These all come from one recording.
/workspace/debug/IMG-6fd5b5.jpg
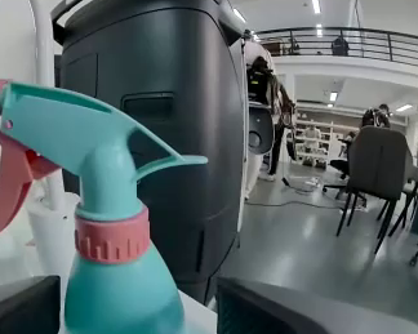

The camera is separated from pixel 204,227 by 43.7cm.
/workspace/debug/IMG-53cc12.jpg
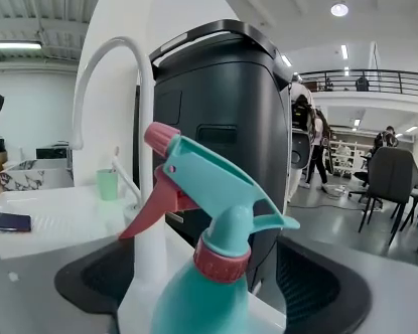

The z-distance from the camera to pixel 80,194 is 41.2cm.
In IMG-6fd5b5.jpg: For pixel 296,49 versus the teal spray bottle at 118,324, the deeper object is pixel 296,49.
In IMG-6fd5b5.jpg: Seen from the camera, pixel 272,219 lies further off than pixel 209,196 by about 133.5cm.
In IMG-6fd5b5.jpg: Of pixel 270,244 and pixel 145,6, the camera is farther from pixel 270,244.
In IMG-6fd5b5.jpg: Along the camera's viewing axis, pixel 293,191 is 276.7cm out.
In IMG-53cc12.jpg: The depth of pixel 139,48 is 14.0cm.
